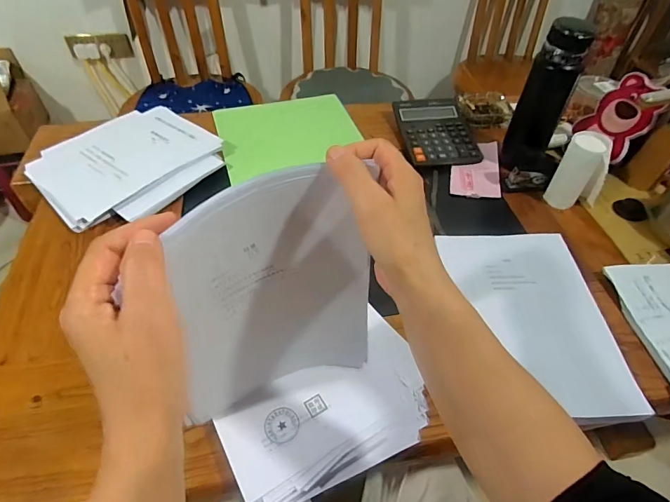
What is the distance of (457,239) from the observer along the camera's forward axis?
0.650 m

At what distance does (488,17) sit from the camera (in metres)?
1.768

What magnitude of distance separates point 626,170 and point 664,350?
1.492 feet

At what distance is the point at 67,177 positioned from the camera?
75.9 centimetres

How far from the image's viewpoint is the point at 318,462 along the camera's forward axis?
1.485 ft

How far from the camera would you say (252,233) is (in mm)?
322

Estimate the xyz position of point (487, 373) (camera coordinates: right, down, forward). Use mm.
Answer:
(103, 83, 274)

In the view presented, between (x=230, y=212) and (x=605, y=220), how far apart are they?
0.777 meters

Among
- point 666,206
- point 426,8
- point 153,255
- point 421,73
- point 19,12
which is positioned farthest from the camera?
point 421,73

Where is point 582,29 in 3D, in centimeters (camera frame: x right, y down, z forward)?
(40.3, -36.1, 65.9)

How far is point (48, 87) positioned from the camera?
1648 millimetres

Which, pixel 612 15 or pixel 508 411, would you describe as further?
pixel 612 15

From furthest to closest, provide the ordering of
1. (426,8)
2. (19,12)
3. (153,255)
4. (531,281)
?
(426,8) > (19,12) > (531,281) > (153,255)

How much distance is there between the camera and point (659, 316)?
601mm

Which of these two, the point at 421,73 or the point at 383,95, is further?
the point at 421,73

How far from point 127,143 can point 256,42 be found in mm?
1010

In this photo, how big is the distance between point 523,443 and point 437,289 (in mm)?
113

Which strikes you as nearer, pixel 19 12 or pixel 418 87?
pixel 19 12

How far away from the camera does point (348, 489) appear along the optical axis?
101.6 cm

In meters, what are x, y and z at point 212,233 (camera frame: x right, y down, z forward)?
(-0.088, -0.013, 0.295)

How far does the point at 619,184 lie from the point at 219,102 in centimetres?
123.9

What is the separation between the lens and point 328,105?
1.009 metres

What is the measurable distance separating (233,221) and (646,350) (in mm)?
607
